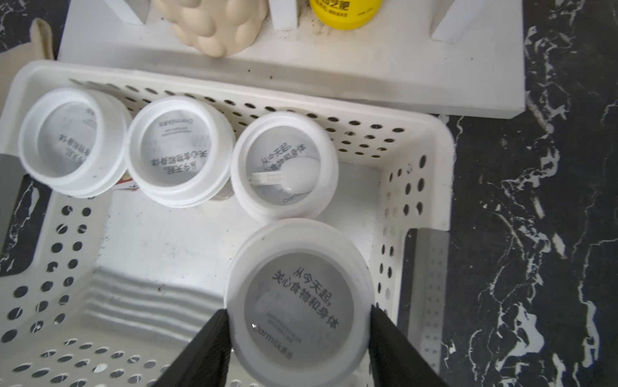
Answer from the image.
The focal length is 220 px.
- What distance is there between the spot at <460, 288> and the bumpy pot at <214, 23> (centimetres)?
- 30.8 cm
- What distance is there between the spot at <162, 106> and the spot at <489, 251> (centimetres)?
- 29.6 cm
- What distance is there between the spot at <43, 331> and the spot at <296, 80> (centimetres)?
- 30.4 cm
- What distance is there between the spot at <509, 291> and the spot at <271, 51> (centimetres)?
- 31.0 cm
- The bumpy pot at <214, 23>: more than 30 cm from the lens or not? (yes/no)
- no
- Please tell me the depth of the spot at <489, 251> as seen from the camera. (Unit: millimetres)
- 203 mm
